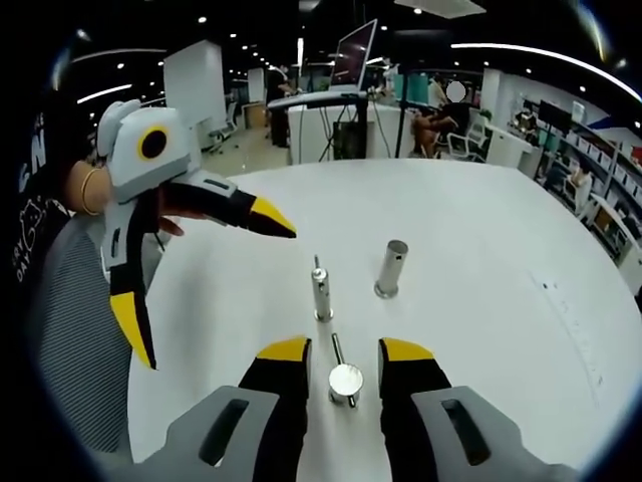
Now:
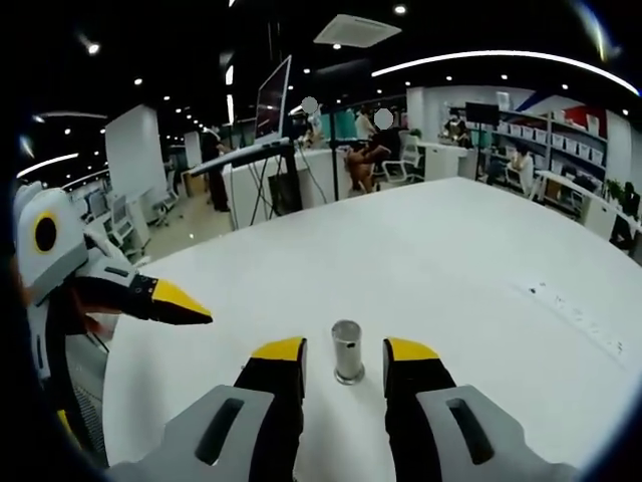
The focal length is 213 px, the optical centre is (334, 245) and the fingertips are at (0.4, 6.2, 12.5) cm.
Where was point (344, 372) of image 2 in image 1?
[383, 286]
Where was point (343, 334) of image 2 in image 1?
[394, 248]
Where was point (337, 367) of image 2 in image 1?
[379, 279]
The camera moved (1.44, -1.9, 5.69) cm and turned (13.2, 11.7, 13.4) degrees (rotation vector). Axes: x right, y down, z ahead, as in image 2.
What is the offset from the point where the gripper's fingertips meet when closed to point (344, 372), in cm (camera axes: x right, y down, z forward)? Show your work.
In image 1: (383, 286)
Lens distortion: too large to triangulate
Estimated depth: about 14.3 cm
Right of the camera: about 0.8 cm
Down from the camera: about 9.7 cm
From the fingertips = (right, down, depth) - fingertips = (0.8, 9.7, 14.3) - (0.4, 6.2, 12.5) = (0.4, 3.5, 1.8) cm
Between the fingers? no
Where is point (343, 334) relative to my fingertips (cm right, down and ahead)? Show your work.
In image 1: (394, 248)
Lens distortion: too large to triangulate
Estimated depth: about 12.5 cm
Right of the camera: about 0.6 cm
Down from the camera: about 5.5 cm
From the fingertips = (right, down, depth) - fingertips = (0.6, 5.5, 12.5) - (0.4, 6.2, 12.5) = (0.2, -0.7, 0.0) cm
Between the fingers? yes
